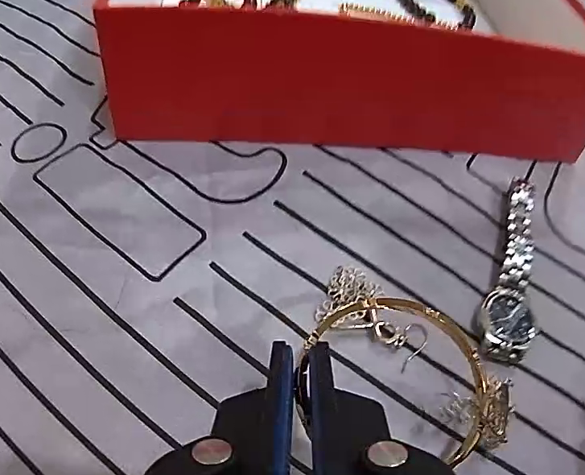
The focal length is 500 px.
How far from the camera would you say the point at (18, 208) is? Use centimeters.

17.5 centimeters

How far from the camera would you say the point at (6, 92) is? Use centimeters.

21.3 centimeters

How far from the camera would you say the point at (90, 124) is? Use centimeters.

20.6 centimeters

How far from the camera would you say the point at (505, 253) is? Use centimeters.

18.2 centimeters

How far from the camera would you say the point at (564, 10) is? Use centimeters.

22.3 centimeters

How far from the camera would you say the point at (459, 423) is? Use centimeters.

15.0 centimeters

